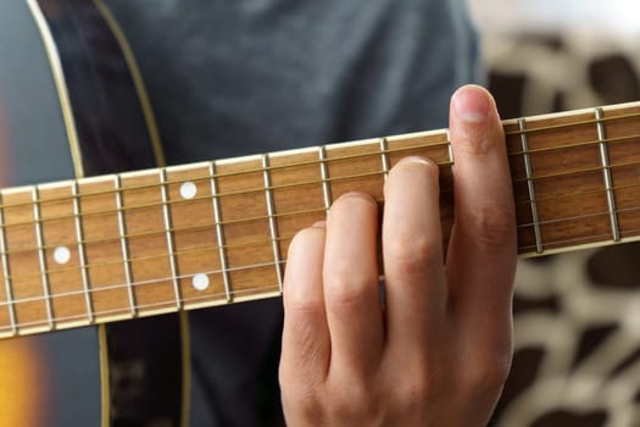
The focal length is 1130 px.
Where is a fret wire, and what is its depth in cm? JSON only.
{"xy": [124, 244], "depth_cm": 42.1}
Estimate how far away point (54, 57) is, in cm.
45.0
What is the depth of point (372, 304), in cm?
39.2
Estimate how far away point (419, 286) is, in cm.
39.1
